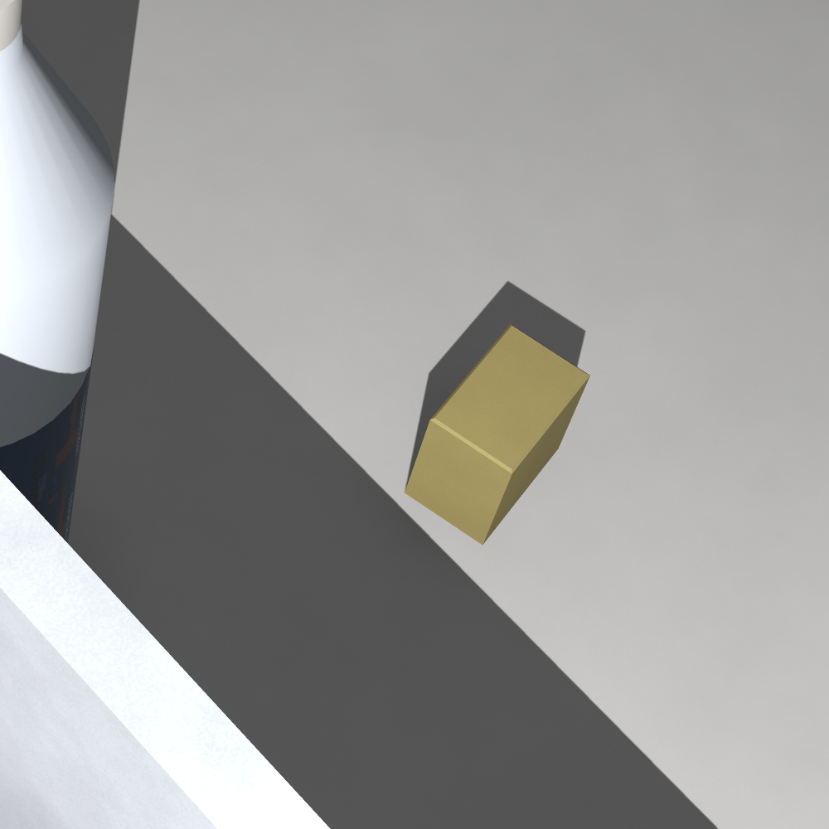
<question>Can the hand, opened 4 inches, get around the block? (yes/no)</question>
<answer>Yes.</answer>
<question>Depth reading at the block?</question>
<answer>Approximately 34 inches.</answer>
